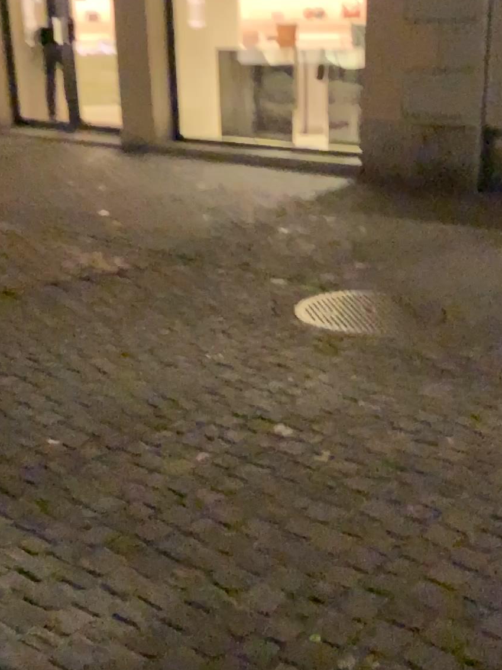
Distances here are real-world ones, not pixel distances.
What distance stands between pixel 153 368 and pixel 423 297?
1.62 m

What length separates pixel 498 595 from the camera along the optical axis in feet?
7.18

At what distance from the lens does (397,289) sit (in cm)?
490

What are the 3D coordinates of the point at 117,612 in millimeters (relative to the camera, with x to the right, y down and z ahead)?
(-309, 644, 2178)

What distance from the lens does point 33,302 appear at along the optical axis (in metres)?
4.65

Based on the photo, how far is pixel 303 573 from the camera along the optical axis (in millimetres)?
2304

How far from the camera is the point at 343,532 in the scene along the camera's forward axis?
247 cm

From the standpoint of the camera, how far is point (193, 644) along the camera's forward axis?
81.1 inches

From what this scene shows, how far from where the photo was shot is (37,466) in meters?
2.91

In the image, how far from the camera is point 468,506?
260 centimetres

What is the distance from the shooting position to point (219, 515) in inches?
102

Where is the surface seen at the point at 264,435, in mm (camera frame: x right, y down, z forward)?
(43, 330, 3096)

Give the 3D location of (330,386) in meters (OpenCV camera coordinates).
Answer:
(0.30, 0.19, 3.54)
